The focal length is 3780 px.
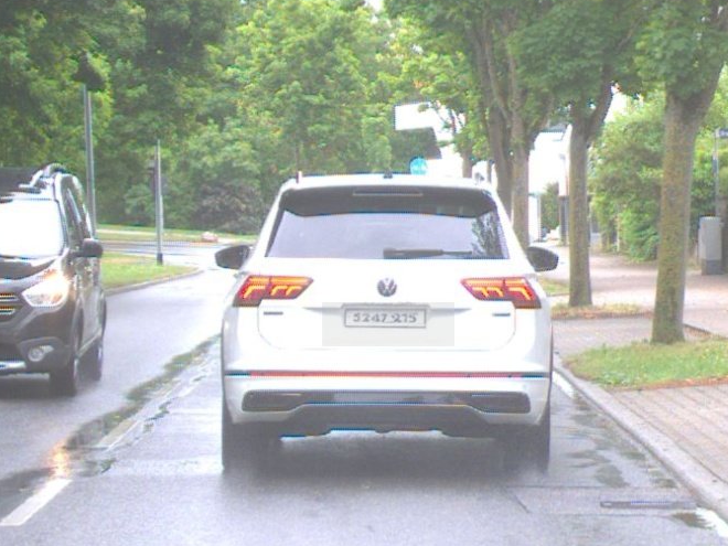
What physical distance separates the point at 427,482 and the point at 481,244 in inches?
49.5

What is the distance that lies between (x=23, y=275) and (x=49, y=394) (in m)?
1.38

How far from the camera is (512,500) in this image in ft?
60.7

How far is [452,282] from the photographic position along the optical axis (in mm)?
19606

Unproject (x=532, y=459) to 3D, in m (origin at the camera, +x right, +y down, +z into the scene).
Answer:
(0.89, 0.97, 19.81)

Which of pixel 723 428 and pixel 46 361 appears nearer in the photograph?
pixel 723 428

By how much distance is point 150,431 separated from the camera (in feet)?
78.8

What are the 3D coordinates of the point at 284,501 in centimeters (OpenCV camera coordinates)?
(-40, 114, 1890)

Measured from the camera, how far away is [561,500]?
18651 millimetres

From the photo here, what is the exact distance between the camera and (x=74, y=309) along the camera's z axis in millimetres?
29557

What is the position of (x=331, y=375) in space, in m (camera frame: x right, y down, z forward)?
(-0.16, 0.53, 19.56)

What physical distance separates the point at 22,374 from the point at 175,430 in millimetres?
5263

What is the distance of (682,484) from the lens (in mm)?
20096

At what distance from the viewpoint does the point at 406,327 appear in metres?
19.6

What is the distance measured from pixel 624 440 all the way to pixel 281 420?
13.6 ft

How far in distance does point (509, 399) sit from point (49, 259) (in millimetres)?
10686

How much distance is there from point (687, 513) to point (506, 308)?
6.16 ft

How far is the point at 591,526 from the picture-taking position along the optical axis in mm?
17267

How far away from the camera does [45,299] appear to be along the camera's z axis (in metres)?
29.5
